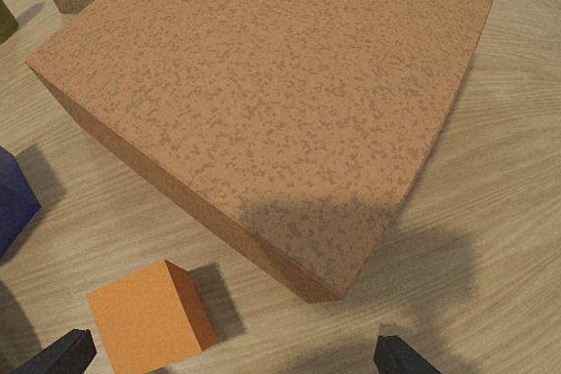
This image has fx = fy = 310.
1. sideways offset the box seen at (271, 109) vs gripper
(Unit: millimetres) A rough figure will do.
Right by 13 millimetres
2. what move, relative to the hand itself, reaches the cube seen at (150, 319)
(Unit: millimetres) A rough figure will do.
Left by 21 millimetres, up by 14 millimetres and back by 4 millimetres
3. The gripper must shift which way to line up with the point at (2, 84), left or right?
Left
